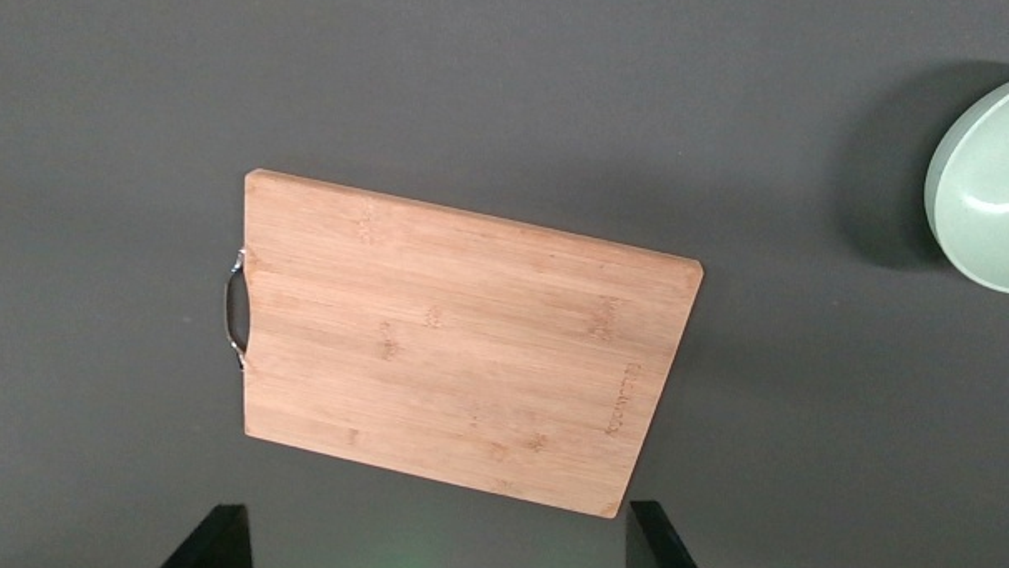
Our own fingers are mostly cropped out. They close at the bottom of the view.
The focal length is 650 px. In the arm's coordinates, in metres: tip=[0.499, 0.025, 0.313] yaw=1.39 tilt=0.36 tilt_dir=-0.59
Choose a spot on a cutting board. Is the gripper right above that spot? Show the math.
Cutting board: at (445, 343)
Where the gripper would land: (530, 205)
Offset right in the image ≈ -0.064 m
Offset up in the image ≈ -0.107 m
Image right, in the arm's axes = (cos(yaw), sin(yaw)) = (cos(1.39), sin(1.39)) = (0.180, 0.984)
Image up, in the arm's axes = (-sin(yaw), cos(yaw)) = (-0.984, 0.180)
Move = offset right × image right + offset up × image up = -0.064 × (0.180, 0.984) + (-0.107) × (-0.984, 0.180) = (0.094, -0.082) m
Goal = tip + move = (0.499, 0.025) + (0.094, -0.082) = (0.593, -0.057) m
Length of the move = √(0.094² + (-0.082)²) = 0.125 m
Lined up (within 0.02 m)? 0.125 ≥ 0.02, so no
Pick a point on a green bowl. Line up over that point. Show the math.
Green bowl: at (966, 189)
Where the gripper would land: (530, 205)
Offset right in the image ≈ 0.272 m
Offset up in the image ≈ 0.019 m
Image right, in the arm's axes = (cos(yaw), sin(yaw)) = (cos(1.39), sin(1.39)) = (0.180, 0.984)
Image up, in the arm's axes = (-sin(yaw), cos(yaw)) = (-0.984, 0.180)
Move = offset right × image right + offset up × image up = 0.272 × (0.180, 0.984) + 0.019 × (-0.984, 0.180) = (0.030, 0.271) m
Goal = tip + move = (0.499, 0.025) + (0.030, 0.271) = (0.529, 0.296) m
Length of the move = √(0.030² + 0.271²) = 0.273 m
Already lined up (within 0.02 m)? 0.273 ≥ 0.02, so no
